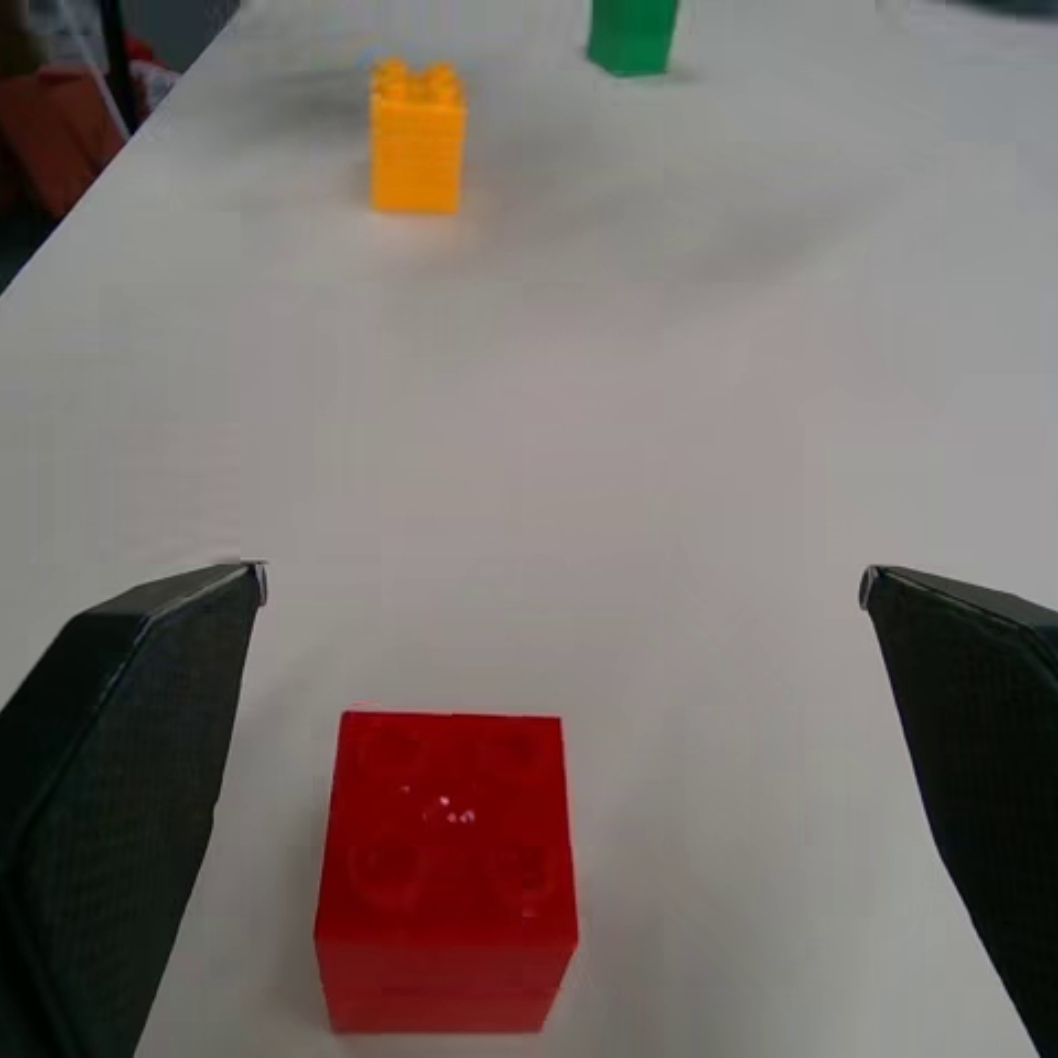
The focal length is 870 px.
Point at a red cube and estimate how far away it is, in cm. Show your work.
Position in the image: (446, 904)
Edges: (322, 871), (571, 871)
Span in pixels = 571 - 322 = 249 px
Actual span: about 3.1 cm
Distance = focal length * actual span / span in pixels = 870 * 3.1 / 249 = 10.8 cm
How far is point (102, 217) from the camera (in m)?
0.284
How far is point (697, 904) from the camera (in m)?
0.131
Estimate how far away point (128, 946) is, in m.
0.066
